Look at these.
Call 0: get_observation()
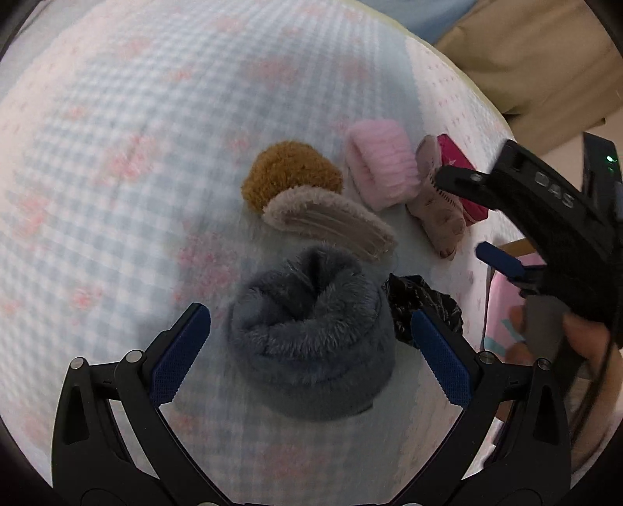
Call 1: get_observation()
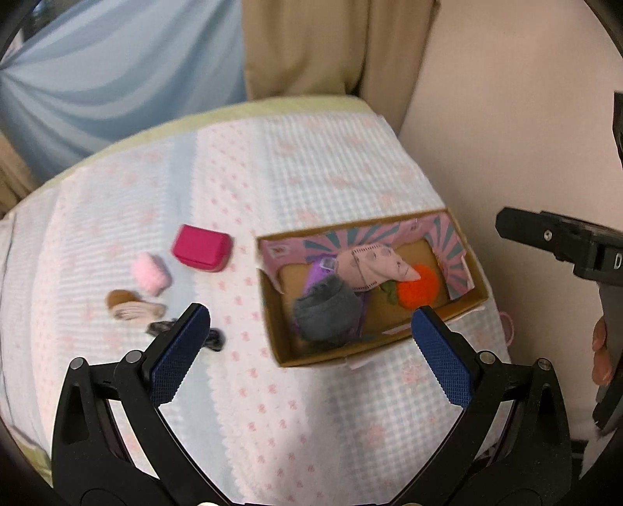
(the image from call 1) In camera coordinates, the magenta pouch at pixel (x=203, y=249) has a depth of 15 inches.
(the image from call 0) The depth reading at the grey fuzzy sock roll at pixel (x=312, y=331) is 4 inches.
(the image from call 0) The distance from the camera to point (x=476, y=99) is 16 inches.
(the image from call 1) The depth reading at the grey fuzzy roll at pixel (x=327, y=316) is 12 inches.
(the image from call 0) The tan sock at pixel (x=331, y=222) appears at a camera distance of 6 inches.
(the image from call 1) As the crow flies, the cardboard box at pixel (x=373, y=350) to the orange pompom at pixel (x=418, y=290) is 5 inches.
